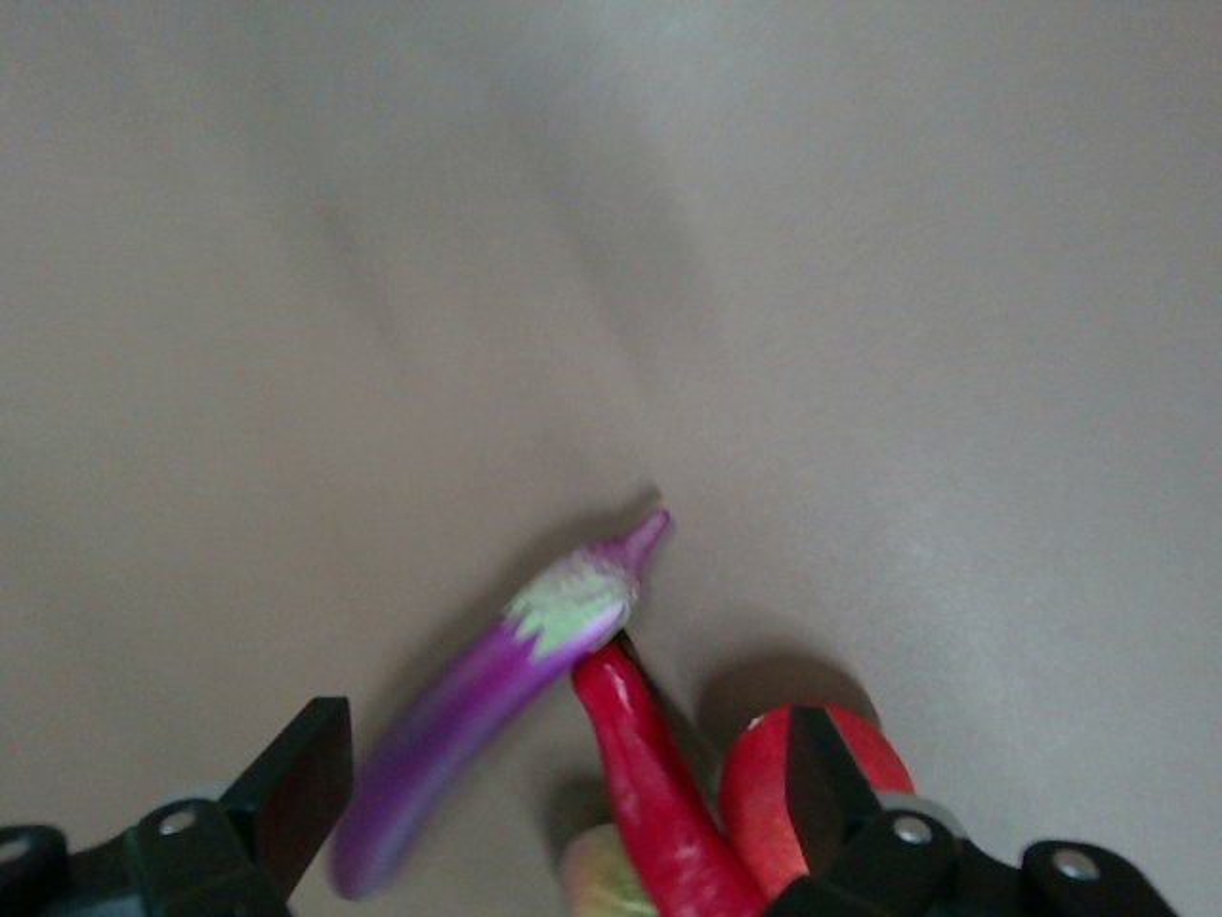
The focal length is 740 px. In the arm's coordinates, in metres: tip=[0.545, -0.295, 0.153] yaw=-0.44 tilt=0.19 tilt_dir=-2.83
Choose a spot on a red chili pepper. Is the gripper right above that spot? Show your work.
Red chili pepper: pixel (694, 877)
Where the gripper would land: (638, 550)
Gap right in the picture ≈ 0.024 m
Gap up in the picture ≈ -0.114 m
Picture right, in the arm's axes = (cos(yaw), sin(yaw)) = (cos(-0.44), sin(-0.44)) = (0.905, -0.426)
Picture up, in the arm's axes = (-sin(yaw), cos(yaw)) = (0.426, 0.905)
Move = gap right × picture right + gap up × picture up = 0.024 × (0.905, -0.426) + (-0.114) × (0.426, 0.905) = (-0.027, -0.113) m
New position = tip + move = (0.545, -0.295) + (-0.027, -0.113) = (0.518, -0.408) m
Distance to move = √((-0.027)² + (-0.113)²) = 0.116 m
Lined up (within 0.02 m)? 0.116 ≥ 0.02, so no
